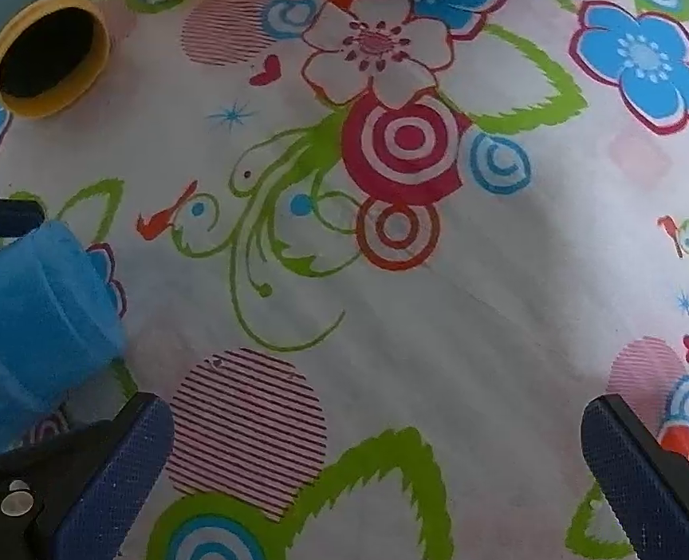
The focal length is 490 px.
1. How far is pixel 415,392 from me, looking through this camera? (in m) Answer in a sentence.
I'd say 0.157 meters.
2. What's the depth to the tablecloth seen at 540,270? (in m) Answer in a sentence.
The camera is 0.164 meters from the tablecloth seen at 540,270.
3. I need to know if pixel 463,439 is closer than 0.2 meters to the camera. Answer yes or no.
yes
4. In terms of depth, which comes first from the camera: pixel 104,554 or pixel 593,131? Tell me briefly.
Closer: pixel 104,554
